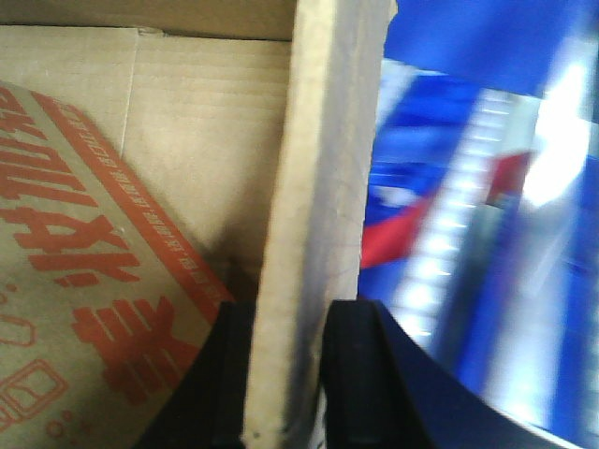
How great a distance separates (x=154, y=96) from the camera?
265 millimetres

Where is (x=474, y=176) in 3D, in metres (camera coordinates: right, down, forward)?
(0.191, -0.036, 0.506)

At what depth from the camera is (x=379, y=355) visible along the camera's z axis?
0.092 metres

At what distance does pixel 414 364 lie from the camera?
0.083 meters

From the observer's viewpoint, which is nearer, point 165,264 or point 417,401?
point 417,401

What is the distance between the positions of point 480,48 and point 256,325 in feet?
1.808

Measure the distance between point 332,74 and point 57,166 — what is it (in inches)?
8.18

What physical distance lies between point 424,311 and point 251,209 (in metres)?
0.243

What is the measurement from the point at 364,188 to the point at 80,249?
0.409ft

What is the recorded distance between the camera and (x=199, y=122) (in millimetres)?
259

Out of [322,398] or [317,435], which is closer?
[317,435]

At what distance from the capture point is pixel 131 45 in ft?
0.911

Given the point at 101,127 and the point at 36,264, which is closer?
the point at 36,264

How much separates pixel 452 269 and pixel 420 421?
1.278 ft

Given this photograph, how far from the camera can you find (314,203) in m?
0.081

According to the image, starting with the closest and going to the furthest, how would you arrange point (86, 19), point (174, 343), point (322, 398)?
point (322, 398)
point (174, 343)
point (86, 19)

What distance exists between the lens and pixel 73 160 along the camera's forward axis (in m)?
0.262

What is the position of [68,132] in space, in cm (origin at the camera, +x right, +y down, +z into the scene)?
(-14.1, -4.7, 28.6)

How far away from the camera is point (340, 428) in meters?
0.076

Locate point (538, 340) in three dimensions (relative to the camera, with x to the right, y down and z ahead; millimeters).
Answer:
(194, 106, 379)

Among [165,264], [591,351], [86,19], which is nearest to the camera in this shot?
[165,264]

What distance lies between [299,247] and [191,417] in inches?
1.22

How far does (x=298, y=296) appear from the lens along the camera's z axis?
81 mm
